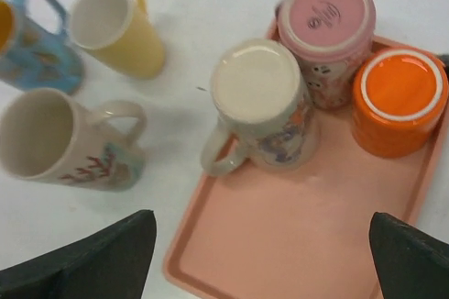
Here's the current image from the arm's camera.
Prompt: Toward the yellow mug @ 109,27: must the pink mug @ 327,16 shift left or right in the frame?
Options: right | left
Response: left

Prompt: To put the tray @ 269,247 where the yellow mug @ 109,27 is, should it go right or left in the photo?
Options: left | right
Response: left

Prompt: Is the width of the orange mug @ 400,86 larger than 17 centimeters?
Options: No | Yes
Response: No

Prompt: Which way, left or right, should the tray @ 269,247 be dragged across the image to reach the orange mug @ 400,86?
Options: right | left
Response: right

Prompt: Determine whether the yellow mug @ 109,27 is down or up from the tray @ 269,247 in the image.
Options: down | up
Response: up

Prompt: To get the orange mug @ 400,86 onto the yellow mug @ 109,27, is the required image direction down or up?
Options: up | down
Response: up

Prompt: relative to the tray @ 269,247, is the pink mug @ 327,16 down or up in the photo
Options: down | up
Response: up

